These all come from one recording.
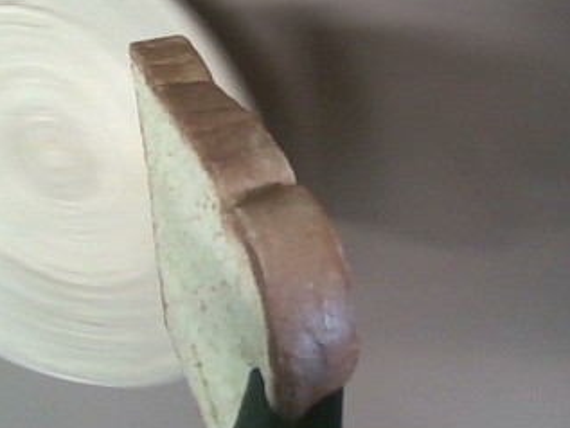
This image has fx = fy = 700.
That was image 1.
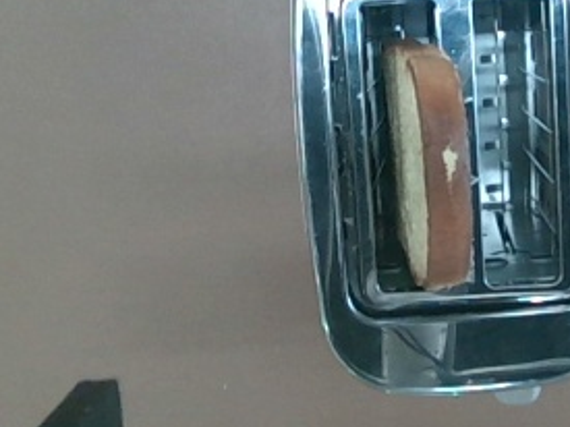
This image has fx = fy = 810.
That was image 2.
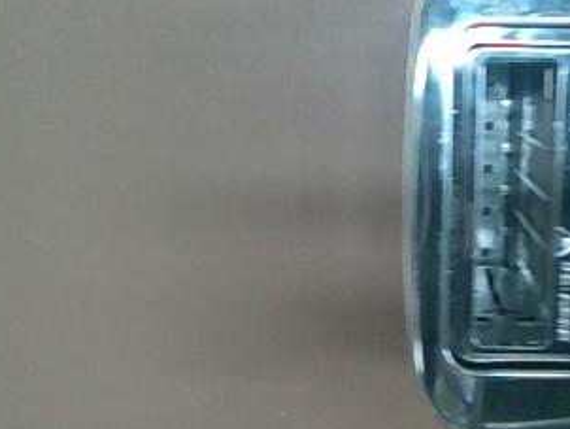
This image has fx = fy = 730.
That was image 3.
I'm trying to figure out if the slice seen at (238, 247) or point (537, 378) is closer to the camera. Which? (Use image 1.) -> slice seen at (238, 247)
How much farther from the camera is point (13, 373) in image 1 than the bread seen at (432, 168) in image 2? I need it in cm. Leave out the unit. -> 25
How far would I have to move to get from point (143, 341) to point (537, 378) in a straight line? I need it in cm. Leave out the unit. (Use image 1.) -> 24
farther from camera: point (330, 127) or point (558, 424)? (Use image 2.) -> point (558, 424)
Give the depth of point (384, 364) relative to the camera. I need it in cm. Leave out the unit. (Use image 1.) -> 43
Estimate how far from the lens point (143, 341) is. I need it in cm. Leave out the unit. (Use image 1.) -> 45
